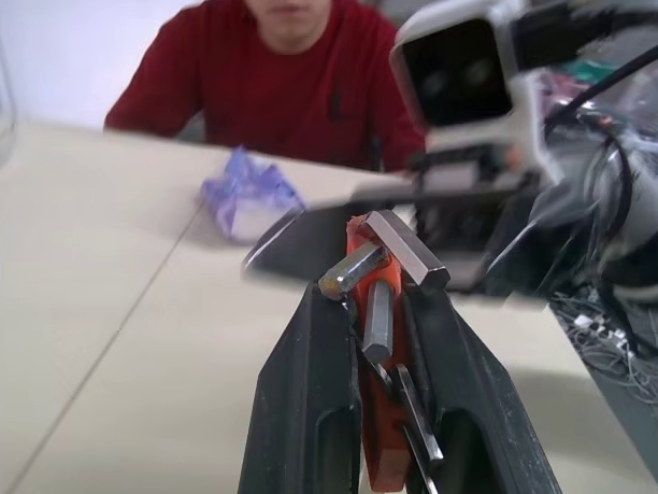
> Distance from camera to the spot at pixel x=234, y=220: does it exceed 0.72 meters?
no
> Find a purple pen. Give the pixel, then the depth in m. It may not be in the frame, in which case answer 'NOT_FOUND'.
NOT_FOUND
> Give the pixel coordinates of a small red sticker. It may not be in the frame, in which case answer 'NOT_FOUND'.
NOT_FOUND
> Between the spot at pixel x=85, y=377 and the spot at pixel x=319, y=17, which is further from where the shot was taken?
the spot at pixel x=319, y=17
